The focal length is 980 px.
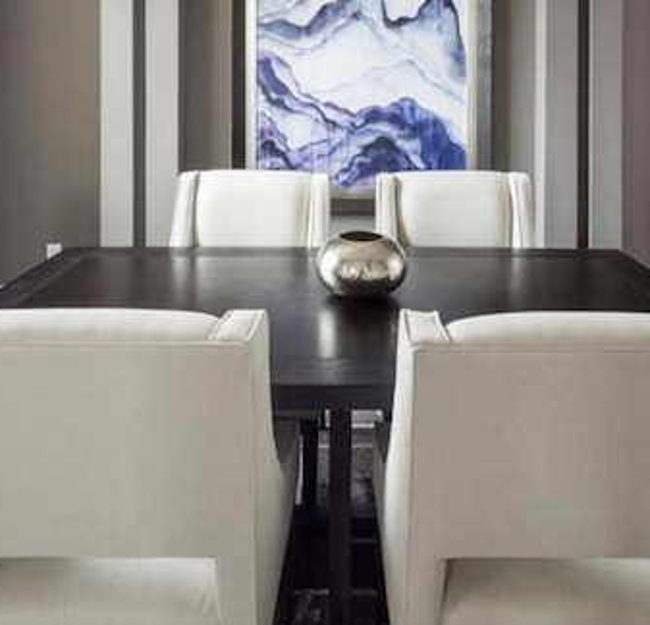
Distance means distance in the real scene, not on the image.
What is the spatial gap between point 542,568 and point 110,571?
0.63m

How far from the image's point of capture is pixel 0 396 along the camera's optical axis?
127 centimetres

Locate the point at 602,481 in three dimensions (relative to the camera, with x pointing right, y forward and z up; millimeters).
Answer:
(361, 1283, -217)

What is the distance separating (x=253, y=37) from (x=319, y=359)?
3144mm

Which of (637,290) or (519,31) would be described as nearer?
(637,290)

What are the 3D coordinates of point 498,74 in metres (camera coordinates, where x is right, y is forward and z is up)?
(0.83, 4.55, 1.13)

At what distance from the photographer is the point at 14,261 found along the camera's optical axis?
480 centimetres

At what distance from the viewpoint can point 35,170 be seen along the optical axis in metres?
4.73

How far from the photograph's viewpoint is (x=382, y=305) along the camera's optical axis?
2.15 m

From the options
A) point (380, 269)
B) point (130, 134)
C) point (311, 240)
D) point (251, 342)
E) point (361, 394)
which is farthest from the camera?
point (130, 134)

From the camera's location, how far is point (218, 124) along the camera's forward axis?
4.64 metres

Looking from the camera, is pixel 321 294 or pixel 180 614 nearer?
pixel 180 614

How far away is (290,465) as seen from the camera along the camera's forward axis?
6.28ft

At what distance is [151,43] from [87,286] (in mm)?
2382

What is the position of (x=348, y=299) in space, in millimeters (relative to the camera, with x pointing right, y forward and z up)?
(52, 2201, 30)

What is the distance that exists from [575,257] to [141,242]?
240 cm

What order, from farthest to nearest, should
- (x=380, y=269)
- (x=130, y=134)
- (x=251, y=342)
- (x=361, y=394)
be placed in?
(x=130, y=134), (x=380, y=269), (x=361, y=394), (x=251, y=342)

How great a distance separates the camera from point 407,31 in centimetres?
450

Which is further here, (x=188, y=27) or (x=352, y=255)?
(x=188, y=27)

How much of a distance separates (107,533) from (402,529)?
1.30 ft

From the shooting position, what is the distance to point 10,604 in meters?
1.41

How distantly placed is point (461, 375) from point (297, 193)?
1976 mm

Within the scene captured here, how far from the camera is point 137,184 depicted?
4.50m
